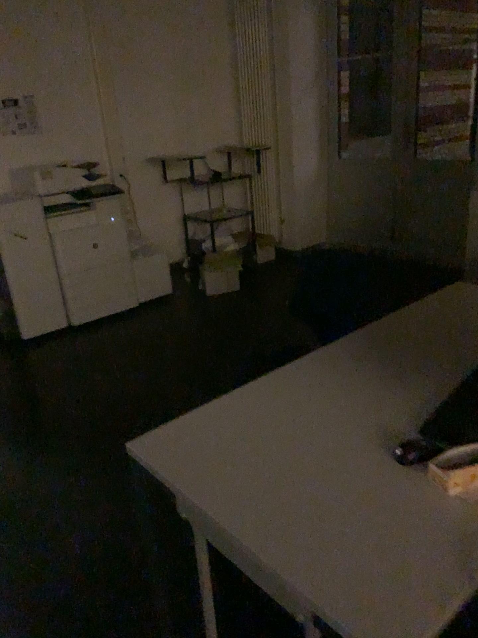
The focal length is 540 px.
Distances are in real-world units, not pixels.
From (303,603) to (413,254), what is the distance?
4386 millimetres

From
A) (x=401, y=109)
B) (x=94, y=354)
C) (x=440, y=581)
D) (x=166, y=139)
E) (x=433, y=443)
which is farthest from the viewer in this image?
(x=166, y=139)

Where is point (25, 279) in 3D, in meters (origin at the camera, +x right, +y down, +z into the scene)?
(-1.51, -0.23, 3.80)

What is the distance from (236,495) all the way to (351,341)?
819 millimetres

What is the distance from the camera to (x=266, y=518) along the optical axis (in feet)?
3.46

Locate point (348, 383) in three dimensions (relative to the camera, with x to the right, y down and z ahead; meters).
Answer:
(0.31, 0.20, 1.52)

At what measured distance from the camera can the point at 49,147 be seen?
173 inches

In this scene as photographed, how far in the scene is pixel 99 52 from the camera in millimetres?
4492

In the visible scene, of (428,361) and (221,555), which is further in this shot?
(428,361)

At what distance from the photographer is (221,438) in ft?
4.31

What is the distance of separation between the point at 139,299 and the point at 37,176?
122 centimetres

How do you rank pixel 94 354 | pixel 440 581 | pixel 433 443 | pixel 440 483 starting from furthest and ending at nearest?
pixel 94 354, pixel 433 443, pixel 440 483, pixel 440 581

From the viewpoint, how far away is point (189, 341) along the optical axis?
3.64 metres

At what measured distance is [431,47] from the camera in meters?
4.35

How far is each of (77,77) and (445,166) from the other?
317 cm

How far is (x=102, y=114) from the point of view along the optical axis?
4.64m

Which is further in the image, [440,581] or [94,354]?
[94,354]

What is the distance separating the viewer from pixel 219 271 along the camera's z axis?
4.64 meters

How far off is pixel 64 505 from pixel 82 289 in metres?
2.15

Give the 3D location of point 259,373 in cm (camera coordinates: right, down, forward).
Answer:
(10, 28, 246)

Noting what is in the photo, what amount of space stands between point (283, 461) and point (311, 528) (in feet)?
0.69

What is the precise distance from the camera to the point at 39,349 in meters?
3.82

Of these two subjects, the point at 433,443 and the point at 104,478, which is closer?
the point at 433,443
